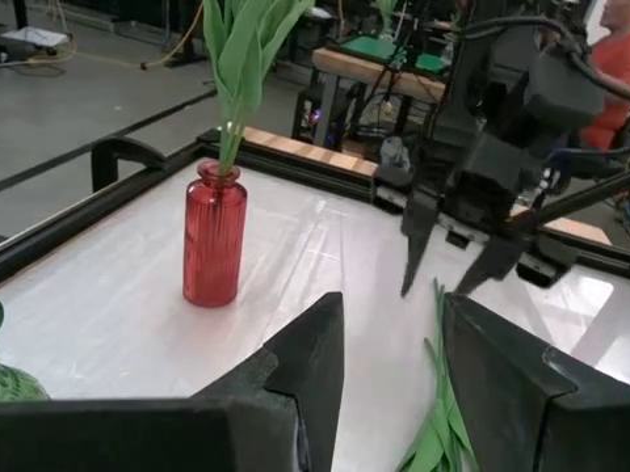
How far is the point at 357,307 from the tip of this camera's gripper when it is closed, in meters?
0.347

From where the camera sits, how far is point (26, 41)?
3.502 meters

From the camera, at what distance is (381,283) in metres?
0.494

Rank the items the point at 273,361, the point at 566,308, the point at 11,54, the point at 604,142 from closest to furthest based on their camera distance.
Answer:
the point at 273,361
the point at 566,308
the point at 604,142
the point at 11,54

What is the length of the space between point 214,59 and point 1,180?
2.295 meters

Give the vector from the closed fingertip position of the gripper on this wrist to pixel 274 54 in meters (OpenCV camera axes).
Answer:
(-0.049, -0.152, 0.205)

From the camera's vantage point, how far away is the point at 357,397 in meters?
0.353

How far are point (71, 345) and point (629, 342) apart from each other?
1.928 feet

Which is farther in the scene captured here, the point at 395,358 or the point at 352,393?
the point at 395,358

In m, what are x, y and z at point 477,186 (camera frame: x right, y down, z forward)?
(0.135, -0.041, 0.342)

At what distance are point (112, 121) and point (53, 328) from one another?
2912mm

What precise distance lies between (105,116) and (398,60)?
2.098m

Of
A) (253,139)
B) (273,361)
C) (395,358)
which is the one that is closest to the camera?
(273,361)

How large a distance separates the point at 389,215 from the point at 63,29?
472.1 centimetres

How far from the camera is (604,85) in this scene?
304 millimetres

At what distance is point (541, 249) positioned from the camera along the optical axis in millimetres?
339

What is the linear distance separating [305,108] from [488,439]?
8.823 feet

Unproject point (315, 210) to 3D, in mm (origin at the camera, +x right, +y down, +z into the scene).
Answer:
(3, -37, 616)

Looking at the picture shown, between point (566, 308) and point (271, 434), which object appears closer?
point (271, 434)

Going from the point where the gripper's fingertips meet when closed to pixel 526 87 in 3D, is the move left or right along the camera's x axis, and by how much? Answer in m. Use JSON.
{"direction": "right", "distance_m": 0.145}

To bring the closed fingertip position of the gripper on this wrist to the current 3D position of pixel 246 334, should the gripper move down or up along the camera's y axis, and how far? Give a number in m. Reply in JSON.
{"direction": "down", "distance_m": 0.070}

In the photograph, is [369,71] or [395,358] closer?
[395,358]

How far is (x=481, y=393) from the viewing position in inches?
3.05

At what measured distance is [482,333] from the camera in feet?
0.253

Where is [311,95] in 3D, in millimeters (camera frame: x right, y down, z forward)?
(-13, -846, 2568)

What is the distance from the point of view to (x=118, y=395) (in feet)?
1.059

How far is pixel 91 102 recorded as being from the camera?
3.111m
